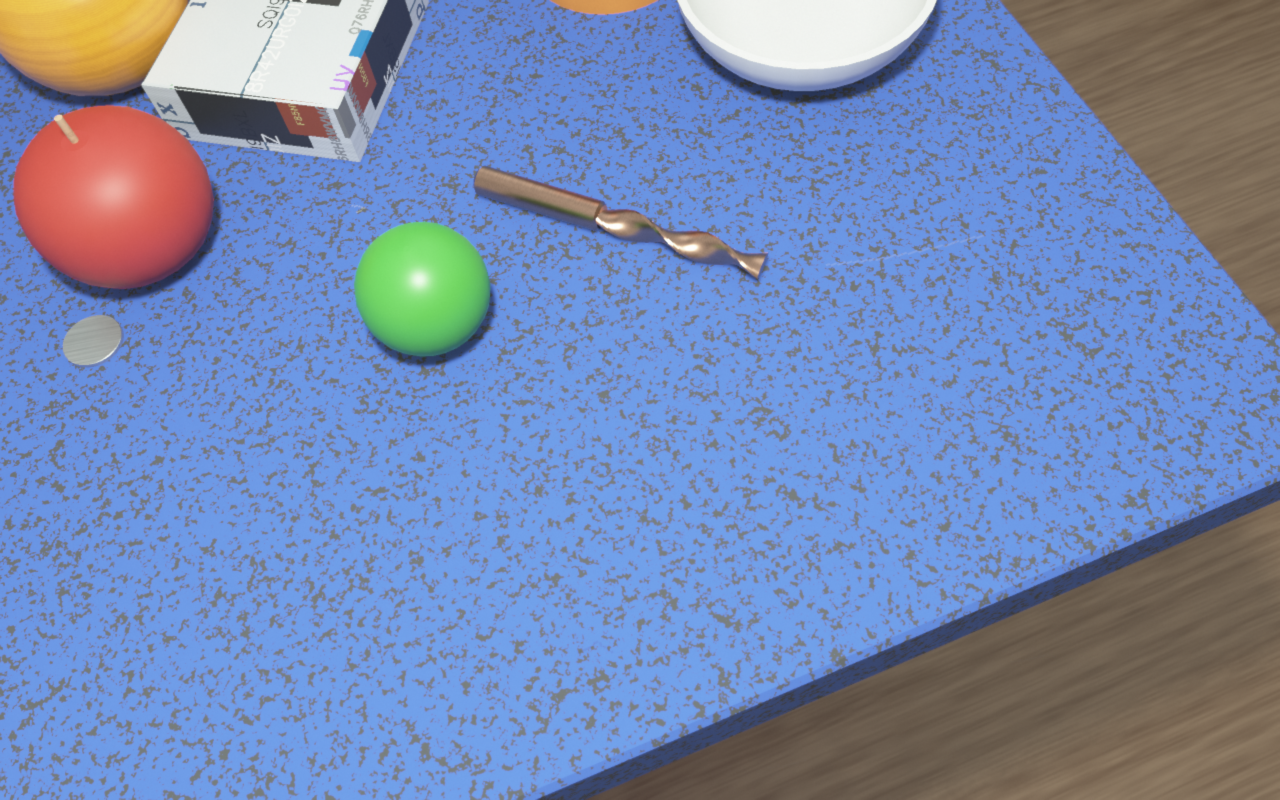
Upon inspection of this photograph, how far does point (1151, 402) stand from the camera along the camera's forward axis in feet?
1.142

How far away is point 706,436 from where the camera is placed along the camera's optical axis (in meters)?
0.352

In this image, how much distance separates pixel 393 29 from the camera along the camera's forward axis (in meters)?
0.426

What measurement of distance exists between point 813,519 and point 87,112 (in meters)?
0.265

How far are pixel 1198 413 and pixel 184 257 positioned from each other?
330 mm

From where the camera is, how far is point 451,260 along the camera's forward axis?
0.344m

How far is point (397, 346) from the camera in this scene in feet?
1.156

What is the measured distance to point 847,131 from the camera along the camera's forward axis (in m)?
0.409

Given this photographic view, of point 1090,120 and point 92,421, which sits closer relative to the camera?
point 92,421

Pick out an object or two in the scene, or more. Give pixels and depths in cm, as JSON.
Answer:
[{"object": "ball", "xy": [422, 288], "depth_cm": 34.0}]

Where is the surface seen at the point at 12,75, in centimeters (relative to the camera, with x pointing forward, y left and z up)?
(45.1, 25.2, 13.0)

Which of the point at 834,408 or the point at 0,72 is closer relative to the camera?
the point at 834,408

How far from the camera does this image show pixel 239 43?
1.345 feet

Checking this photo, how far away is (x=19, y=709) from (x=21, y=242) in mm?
175

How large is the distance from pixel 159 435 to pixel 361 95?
0.461 ft

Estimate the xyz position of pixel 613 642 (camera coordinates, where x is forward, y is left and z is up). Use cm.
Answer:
(32.2, 0.8, -6.9)

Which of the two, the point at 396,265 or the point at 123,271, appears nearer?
the point at 396,265

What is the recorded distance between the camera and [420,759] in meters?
0.309
